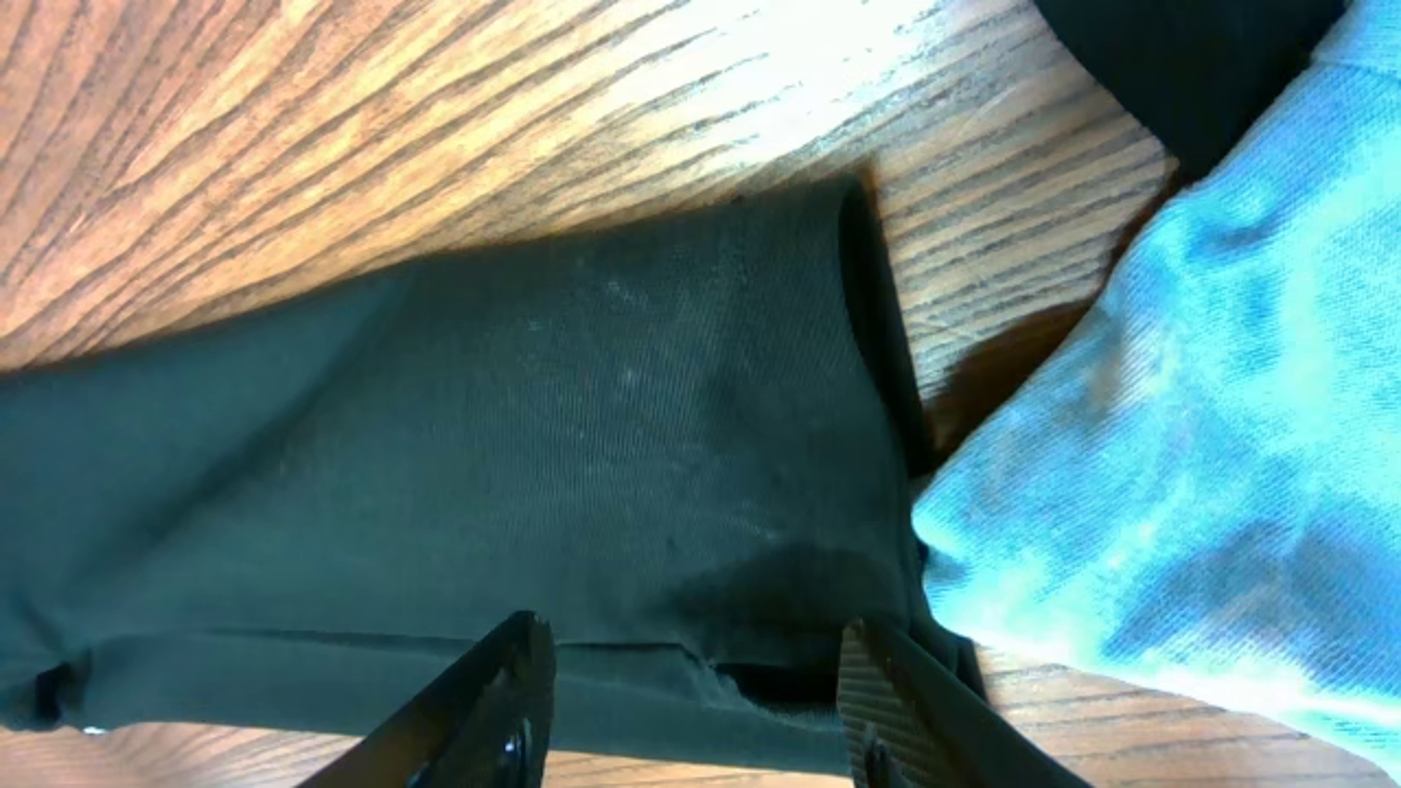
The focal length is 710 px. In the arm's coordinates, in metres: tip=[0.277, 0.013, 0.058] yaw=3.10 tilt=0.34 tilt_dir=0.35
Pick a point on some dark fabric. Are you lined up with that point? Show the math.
Dark fabric: pixel (1194, 62)
Where the gripper would land: (789, 410)
Error right in the picture ≈ 0.050 m
Error up in the picture ≈ 0.068 m
Picture right, in the arm's axes = (cos(yaw), sin(yaw)) = (cos(3.10), sin(3.10)) = (-0.999, 0.042)
Picture up, in the arm's axes = (-sin(yaw), cos(yaw)) = (-0.042, -0.999)
Move = error right × picture right + error up × picture up = 0.050 × (-0.999, 0.042) + 0.068 × (-0.042, -0.999) = (-0.053, -0.066) m
Goal = tip + move = (0.277, 0.013) + (-0.053, -0.066) = (0.224, -0.053) m
Distance to move = √((-0.053)² + (-0.066)²) = 0.085 m
Lined up (within 0.02 m)? 0.085 ≥ 0.02, so no
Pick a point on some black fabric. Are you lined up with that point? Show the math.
Black fabric: pixel (581, 427)
Where the gripper would land: (789, 410)
Error right in the picture ≈ -0.047 m
Error up in the picture ≈ -0.014 m
Picture right, in the arm's axes = (cos(yaw), sin(yaw)) = (cos(3.10), sin(3.10)) = (-0.999, 0.042)
Picture up, in the arm's axes = (-sin(yaw), cos(yaw)) = (-0.042, -0.999)
Move = error right × picture right + error up × picture up = -0.047 × (-0.999, 0.042) + (-0.014) × (-0.042, -0.999) = (0.048, 0.012) m
Goal = tip + move = (0.277, 0.013) + (0.048, 0.012) = (0.325, 0.025) m
Distance to move = √(0.048² + 0.012²) = 0.049 m
Lined up (within 0.02 m)? 0.049 ≥ 0.02, so no
